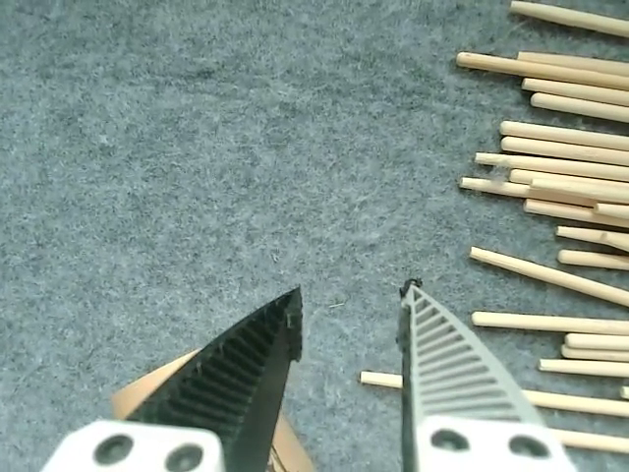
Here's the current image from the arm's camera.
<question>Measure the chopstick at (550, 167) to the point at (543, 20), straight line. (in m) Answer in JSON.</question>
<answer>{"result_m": 0.061}</answer>
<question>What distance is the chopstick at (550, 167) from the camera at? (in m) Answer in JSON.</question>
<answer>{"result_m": 0.177}</answer>
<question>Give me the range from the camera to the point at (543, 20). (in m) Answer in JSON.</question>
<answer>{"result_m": 0.181}</answer>
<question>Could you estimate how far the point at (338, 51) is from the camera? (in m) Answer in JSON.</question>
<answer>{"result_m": 0.193}</answer>
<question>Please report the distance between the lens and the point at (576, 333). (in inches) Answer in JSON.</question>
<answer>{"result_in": 6.9}</answer>
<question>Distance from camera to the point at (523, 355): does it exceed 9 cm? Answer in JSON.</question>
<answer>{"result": true}</answer>
